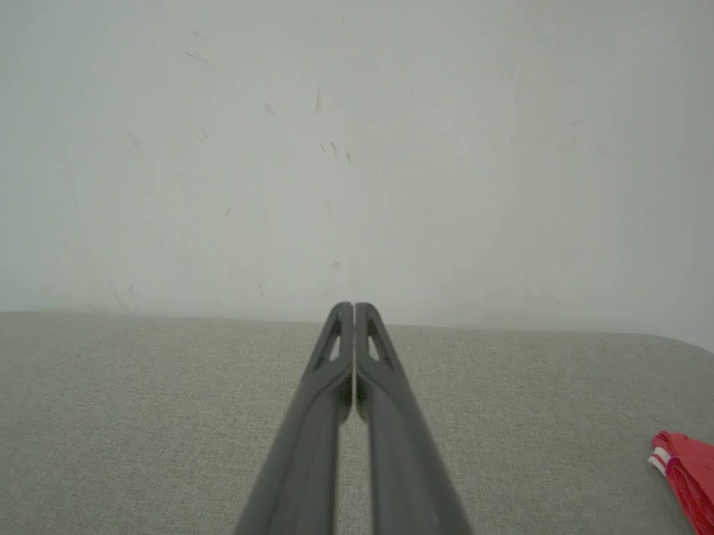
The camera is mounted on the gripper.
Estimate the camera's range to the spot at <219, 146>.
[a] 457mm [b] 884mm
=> [a] 457mm
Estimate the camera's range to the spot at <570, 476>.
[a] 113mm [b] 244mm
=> [b] 244mm
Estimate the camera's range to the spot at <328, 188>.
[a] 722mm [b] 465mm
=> [b] 465mm
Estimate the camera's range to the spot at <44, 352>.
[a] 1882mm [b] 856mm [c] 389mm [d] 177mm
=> [c] 389mm
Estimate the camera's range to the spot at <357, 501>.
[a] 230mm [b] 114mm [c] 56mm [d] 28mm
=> [a] 230mm
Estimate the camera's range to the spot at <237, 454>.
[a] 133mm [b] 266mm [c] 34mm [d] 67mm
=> [b] 266mm
